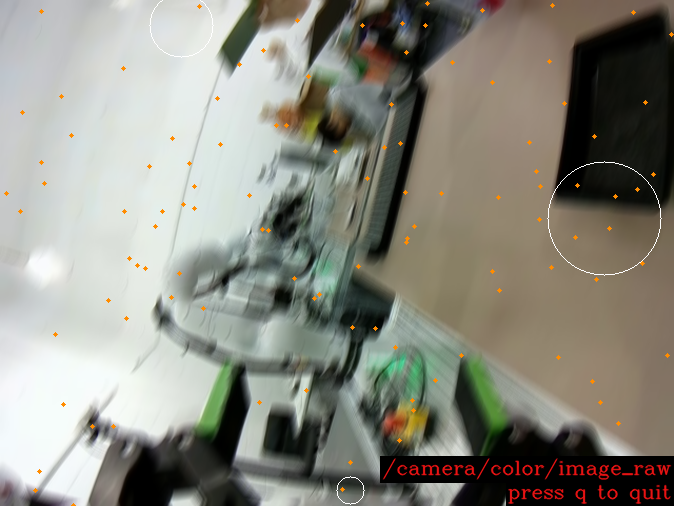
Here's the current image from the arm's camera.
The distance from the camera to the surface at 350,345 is 1.04 meters.
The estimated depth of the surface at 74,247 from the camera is 4.71 meters.
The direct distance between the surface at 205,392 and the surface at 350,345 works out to 3.91 meters.
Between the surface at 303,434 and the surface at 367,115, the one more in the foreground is the surface at 367,115.
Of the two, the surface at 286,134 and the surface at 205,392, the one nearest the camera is the surface at 205,392.
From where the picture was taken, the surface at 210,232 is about 5.22 meters away.
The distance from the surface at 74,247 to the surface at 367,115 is 4.83 meters.
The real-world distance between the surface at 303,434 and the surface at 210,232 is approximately 3.36 meters.
